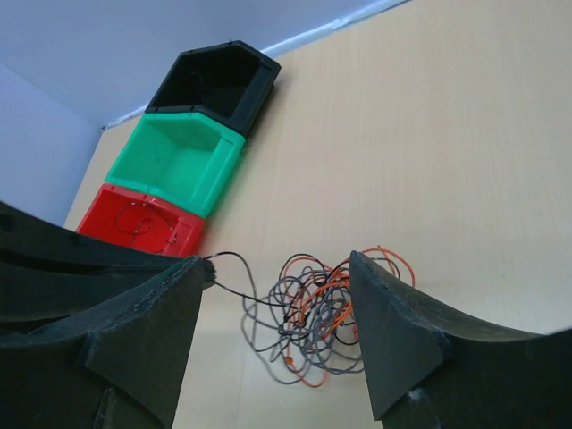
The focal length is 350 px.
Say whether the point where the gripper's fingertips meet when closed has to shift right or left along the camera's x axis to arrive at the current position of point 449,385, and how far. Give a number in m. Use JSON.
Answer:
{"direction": "right", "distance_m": 0.032}

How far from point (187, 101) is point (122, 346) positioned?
0.559 m

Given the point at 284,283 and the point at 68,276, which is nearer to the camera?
the point at 68,276

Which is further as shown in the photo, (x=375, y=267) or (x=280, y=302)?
(x=280, y=302)

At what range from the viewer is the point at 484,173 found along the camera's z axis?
1.000 ft

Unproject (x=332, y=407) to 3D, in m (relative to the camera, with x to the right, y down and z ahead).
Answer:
(0.037, 0.156, 0.288)

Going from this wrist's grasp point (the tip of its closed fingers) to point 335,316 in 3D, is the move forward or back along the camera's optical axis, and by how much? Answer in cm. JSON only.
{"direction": "forward", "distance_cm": 14.3}

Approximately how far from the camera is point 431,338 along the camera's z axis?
0.211 ft

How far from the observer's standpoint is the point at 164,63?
650mm

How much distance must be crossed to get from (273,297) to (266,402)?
0.098m

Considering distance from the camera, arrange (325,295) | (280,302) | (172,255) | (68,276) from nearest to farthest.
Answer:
(68,276)
(325,295)
(280,302)
(172,255)

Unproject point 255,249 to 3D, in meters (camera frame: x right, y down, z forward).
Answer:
(-0.037, 0.037, 0.406)

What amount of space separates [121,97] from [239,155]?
1.377 feet

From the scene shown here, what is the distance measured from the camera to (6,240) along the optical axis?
0.457 ft

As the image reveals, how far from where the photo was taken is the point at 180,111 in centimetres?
47.2

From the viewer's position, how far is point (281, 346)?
1.103ft

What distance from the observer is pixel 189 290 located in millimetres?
127

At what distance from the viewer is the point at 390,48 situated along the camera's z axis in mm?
432

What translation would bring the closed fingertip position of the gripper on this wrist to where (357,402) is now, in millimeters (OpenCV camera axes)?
(61, 129, 131)

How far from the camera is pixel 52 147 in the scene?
74.9cm

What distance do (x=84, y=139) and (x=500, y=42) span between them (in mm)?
825

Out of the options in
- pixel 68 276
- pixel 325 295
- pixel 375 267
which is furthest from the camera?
pixel 325 295

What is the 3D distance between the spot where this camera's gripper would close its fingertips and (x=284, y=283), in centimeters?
22.1

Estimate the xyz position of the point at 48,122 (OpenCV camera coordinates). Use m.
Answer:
(-0.513, -0.202, 0.750)

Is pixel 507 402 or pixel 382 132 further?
pixel 382 132

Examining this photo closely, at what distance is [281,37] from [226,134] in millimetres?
226

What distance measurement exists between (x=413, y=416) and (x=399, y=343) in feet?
0.050
